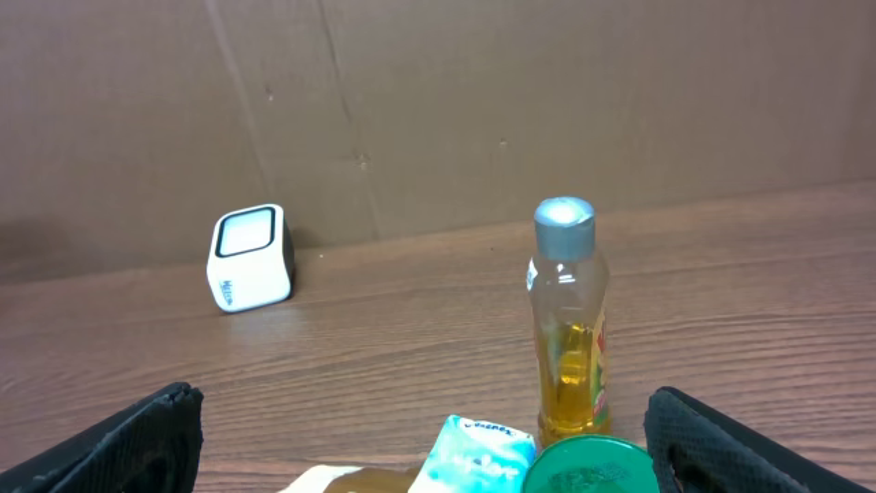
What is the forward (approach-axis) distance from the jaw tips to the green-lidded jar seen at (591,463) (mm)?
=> 63
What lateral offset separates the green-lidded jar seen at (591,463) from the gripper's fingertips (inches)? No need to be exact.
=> right: 3
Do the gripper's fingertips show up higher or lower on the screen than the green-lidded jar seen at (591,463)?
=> higher
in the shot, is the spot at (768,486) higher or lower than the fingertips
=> lower
